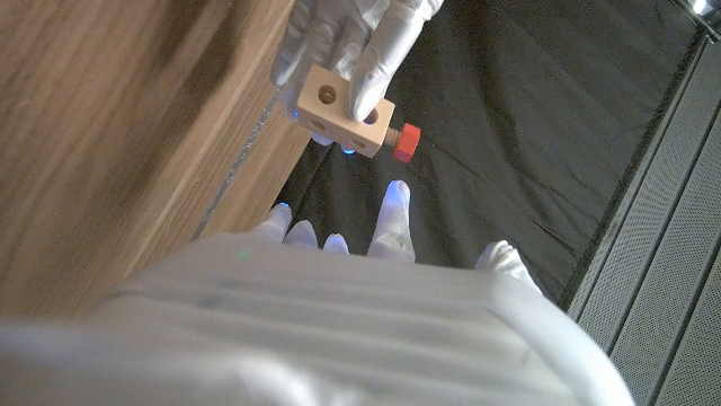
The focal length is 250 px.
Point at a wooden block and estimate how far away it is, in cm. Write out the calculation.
Location: (323, 117)
Opposite edges: (301, 91), (385, 133)
Size in the image = sqrt((385 - 301)^2 + (133 - 91)^2) = 94 px
Physical size: about 6.1 cm
Depth = focal length * physical size / size in the image = 250 * 6.1 / 94 = 16.2 cm
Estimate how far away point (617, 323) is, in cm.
118.7
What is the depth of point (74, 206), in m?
0.184
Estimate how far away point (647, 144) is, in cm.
72.7
